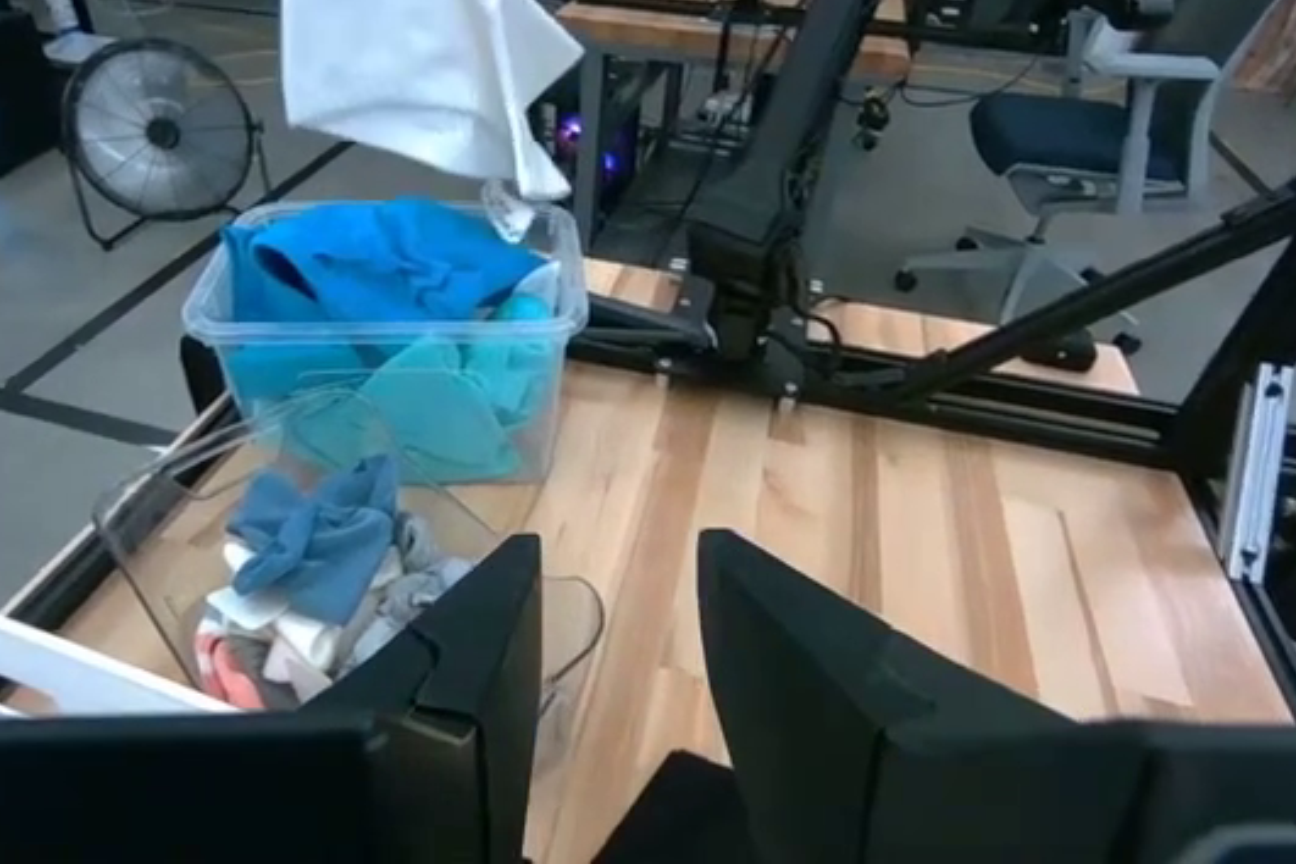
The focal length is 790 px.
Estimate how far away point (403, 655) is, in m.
0.070
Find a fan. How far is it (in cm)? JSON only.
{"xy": [164, 133], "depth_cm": 239.5}
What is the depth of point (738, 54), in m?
1.752
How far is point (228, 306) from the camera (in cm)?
54.1
